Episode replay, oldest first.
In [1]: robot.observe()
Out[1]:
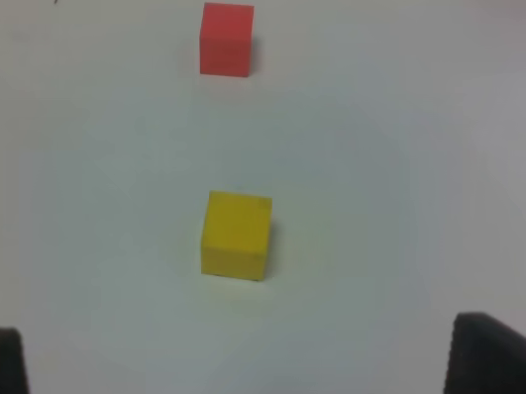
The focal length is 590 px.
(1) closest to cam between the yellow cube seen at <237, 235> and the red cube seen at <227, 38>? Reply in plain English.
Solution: The yellow cube is closest.
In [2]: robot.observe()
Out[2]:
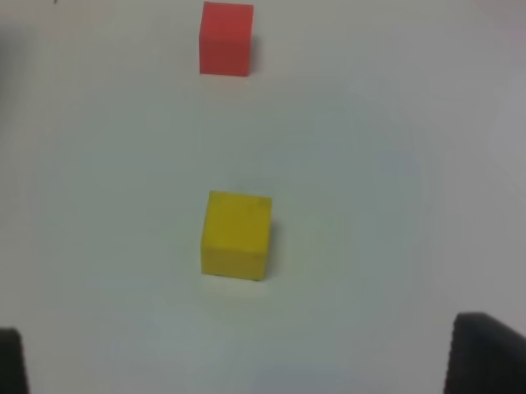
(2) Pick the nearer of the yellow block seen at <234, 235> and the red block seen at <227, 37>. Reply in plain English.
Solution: The nearer one is the yellow block.
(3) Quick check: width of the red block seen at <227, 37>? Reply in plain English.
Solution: Just about 4.1 cm.
